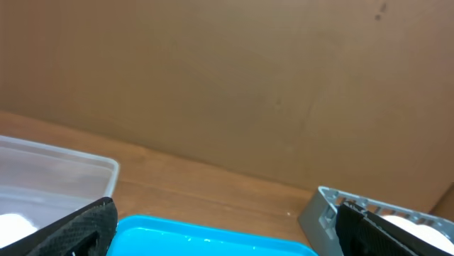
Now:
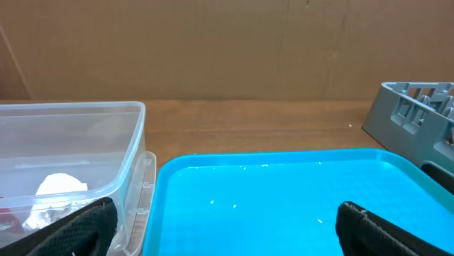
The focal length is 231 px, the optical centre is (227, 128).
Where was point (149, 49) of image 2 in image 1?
[136, 99]
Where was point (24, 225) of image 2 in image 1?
out of view
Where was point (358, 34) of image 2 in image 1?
[311, 138]
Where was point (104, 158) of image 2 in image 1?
[61, 199]
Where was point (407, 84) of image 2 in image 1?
[337, 192]
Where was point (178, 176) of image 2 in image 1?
[127, 234]
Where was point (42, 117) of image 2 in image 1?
[17, 151]
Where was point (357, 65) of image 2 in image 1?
[306, 161]
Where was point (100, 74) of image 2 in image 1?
[81, 105]
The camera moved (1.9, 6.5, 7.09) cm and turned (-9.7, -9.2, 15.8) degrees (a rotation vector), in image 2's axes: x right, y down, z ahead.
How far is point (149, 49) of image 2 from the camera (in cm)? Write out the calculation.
Same point in image 1: (136, 99)
Lens distortion: small
Without the rotation = (136, 99) rotated by (9.7, 9.2, -15.8) degrees = (165, 82)
Disparity in y = 82 - 49 = 33 px
Pixels from centre = 82 - 128 = -46 px
Depth = (focal length · move down - pixels from centre · move ahead) / disparity = (231 · 6.5 - (-46) · 7.09) / 33 = (1501.5 - (-326.14)) / 33 = 1827.64 / 33 = 55.4 cm
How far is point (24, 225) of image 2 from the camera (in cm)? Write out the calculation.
Same point in image 1: out of view, so can't triangulate
Depth by eye ≈ 19.1 cm
